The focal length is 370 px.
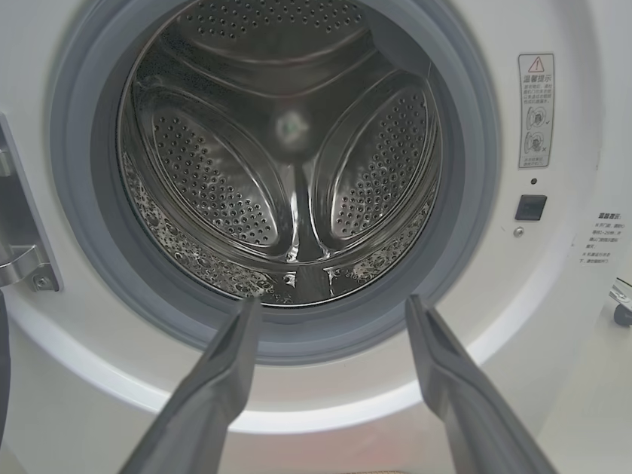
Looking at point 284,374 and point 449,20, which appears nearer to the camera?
point 449,20

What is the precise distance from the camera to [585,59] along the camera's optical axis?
245mm

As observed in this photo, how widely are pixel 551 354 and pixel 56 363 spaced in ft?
1.580

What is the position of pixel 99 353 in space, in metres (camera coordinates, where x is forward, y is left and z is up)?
(0.339, 0.204, -0.110)

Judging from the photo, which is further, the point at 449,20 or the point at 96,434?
the point at 96,434

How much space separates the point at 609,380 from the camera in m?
0.899

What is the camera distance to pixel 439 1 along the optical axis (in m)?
0.235

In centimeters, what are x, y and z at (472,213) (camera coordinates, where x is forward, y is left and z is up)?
(30.6, -13.2, 1.9)

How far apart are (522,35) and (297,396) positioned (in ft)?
1.215

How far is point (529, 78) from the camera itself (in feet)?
0.850

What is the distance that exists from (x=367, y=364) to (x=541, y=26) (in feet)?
1.041

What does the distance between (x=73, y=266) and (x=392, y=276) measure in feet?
0.905

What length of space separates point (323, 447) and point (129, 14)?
0.444 metres

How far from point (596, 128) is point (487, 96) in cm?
8.4

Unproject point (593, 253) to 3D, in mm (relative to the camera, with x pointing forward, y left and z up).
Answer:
(308, -244, -14)

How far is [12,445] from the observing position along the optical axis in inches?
14.64

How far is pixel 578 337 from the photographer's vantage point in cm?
34.0

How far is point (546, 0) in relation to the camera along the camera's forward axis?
0.773ft

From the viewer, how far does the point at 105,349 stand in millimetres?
341

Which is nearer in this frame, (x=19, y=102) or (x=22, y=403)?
(x=19, y=102)

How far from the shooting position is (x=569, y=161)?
277 mm
